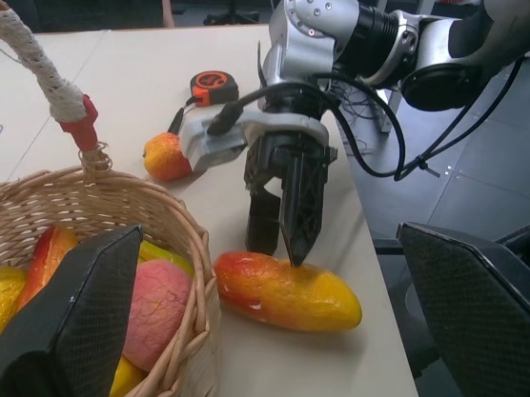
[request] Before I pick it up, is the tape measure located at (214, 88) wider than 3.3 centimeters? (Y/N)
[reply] Y
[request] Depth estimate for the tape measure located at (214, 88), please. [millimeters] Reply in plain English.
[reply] The tape measure located at (214, 88) sits 512 millimeters from the camera.
